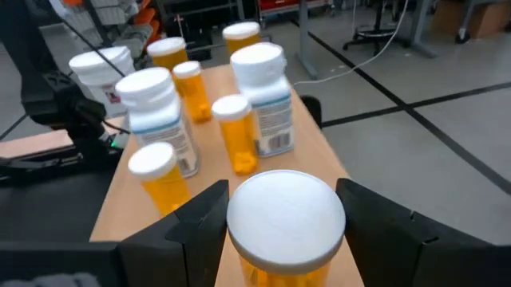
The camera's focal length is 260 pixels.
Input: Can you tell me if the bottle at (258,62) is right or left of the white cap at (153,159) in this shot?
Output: Right
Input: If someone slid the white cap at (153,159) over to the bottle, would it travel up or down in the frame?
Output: Up
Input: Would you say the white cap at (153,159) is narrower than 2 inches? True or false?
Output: True
